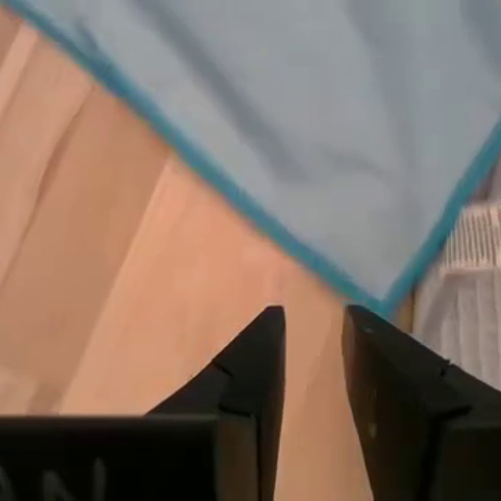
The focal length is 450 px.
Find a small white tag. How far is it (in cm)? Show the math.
Position in the image: (482, 245)
Edges: (475, 205), (480, 270)
Span in the image = sqrt((480 - 475)^2 + (270 - 205)^2) = 65 px
Real span ≈ 2.7 cm
Distance from the camera = focal length * real span / span in the image = 450 * 2.7 / 65 = 18.7 cm
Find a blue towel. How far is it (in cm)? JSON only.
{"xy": [337, 105], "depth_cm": 19.5}
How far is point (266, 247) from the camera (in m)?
0.190
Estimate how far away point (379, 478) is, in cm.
7.6
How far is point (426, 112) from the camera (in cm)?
19.1
